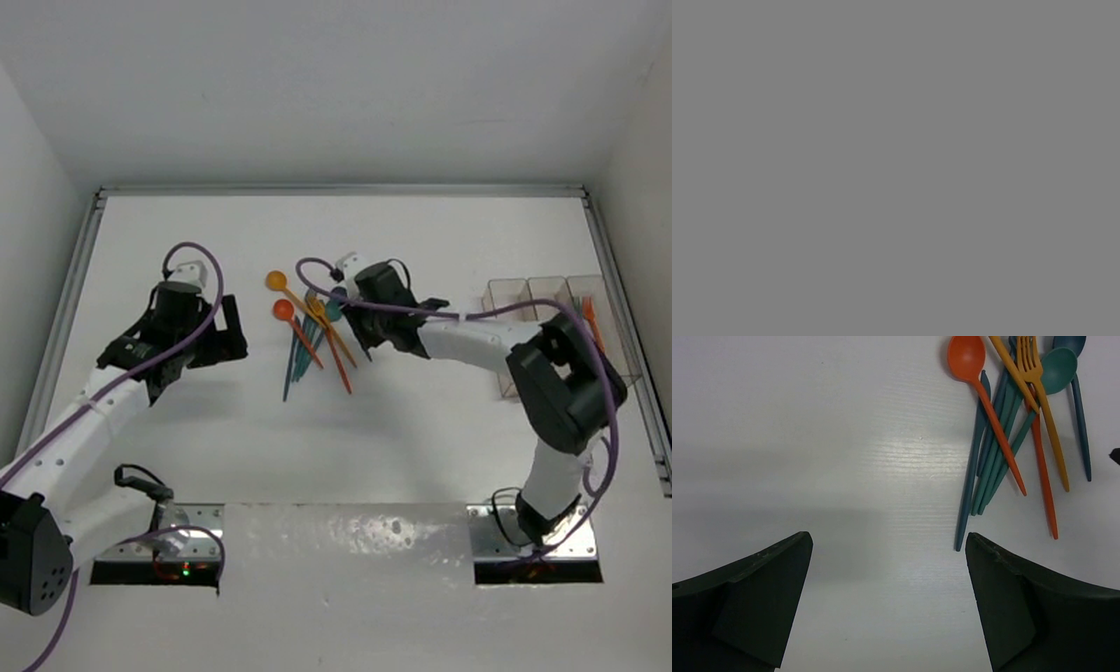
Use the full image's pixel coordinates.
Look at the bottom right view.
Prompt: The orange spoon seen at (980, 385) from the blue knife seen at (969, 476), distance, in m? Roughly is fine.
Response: Around 0.09 metres

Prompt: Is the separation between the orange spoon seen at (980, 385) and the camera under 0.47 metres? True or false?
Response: True

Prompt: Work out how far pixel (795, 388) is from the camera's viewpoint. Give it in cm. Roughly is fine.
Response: Around 24 centimetres

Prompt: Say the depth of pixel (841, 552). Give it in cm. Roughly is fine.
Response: Around 27 centimetres

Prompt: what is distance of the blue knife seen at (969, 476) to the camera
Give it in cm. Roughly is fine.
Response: Around 28 centimetres

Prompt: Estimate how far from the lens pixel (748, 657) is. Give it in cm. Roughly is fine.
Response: Around 9 centimetres

